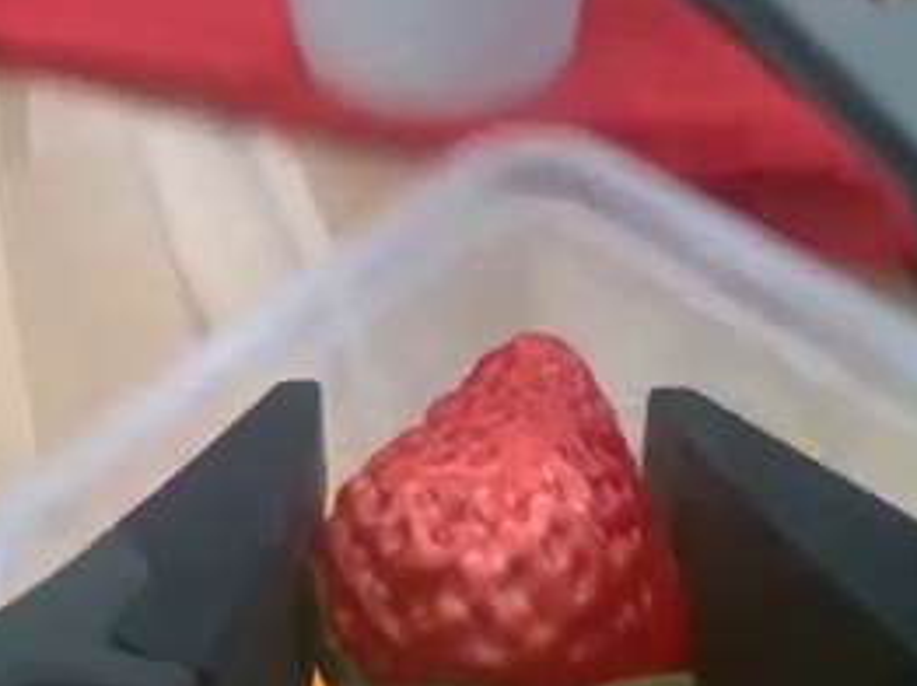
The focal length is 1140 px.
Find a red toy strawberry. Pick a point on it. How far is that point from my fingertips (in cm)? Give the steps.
Where the fingertips would meet: at (479, 468), depth ~ 10.9 cm
Red toy strawberry: at (498, 575), depth ~ 8.2 cm
Ahead = object depth - fingertip depth = 8.2 - 10.9 = -2.7 cm
Right of the fingertips ~ -0.1 cm
Down from the fingertips ~ 0.3 cm
Total distance = sqrt(ahead**2 + right**2 + down**2) = sqrt((-2.7)**2 + (-0.1)**2 + 0.3**2) = 2.7 cm
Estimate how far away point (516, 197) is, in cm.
26.5
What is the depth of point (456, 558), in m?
0.082
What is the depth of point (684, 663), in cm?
8.8
